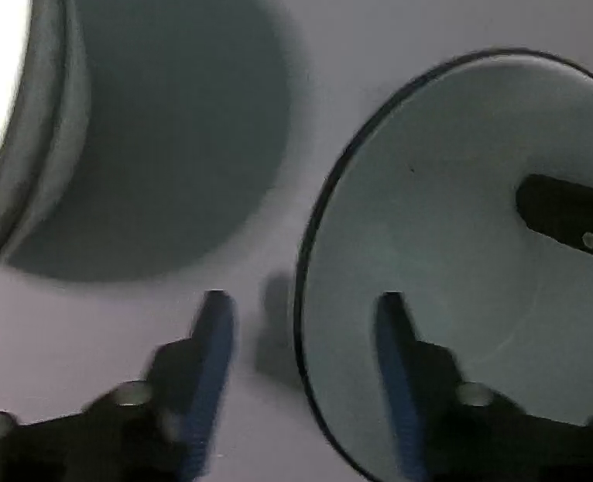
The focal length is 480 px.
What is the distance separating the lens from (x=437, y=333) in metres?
0.141

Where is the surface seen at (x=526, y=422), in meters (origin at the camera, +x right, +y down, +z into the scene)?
(0.041, 0.034, 0.075)

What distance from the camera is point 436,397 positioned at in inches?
3.21

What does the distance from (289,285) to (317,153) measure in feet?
0.139

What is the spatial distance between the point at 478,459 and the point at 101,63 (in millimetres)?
144

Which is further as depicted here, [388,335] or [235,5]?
[235,5]

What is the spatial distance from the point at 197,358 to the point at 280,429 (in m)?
0.070

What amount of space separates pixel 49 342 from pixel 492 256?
14.5cm

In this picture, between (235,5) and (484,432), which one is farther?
(235,5)

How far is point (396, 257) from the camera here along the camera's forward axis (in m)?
0.137

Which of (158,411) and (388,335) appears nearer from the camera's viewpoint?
(158,411)

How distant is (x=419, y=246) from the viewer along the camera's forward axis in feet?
0.456

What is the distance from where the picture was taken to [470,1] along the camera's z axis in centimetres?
14.9

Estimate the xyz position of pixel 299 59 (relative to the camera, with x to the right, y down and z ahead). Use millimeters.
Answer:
(1, -57, 143)

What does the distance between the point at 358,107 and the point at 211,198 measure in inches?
2.14

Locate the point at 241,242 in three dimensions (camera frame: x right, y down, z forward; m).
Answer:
(-0.017, 0.001, 0.146)

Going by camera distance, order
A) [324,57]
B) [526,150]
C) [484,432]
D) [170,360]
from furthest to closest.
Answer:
1. [324,57]
2. [526,150]
3. [170,360]
4. [484,432]

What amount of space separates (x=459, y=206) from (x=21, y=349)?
0.149 m

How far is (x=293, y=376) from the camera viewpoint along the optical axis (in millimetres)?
152

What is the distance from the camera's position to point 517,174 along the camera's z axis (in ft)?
0.426

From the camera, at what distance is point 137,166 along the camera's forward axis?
0.139m

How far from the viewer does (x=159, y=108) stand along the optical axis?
13.8cm

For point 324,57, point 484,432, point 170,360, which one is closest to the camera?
point 484,432
